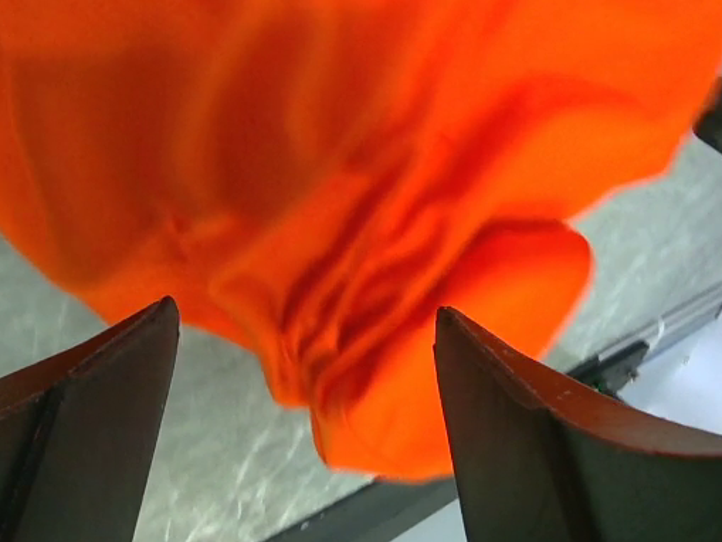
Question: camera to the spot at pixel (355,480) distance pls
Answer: 38.1 centimeters

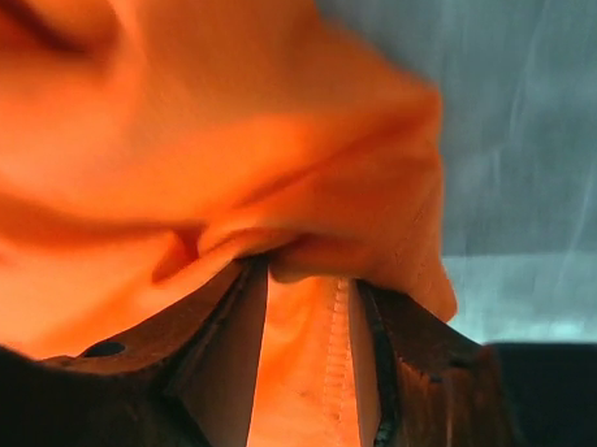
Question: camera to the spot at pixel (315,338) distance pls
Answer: 15.3 centimeters

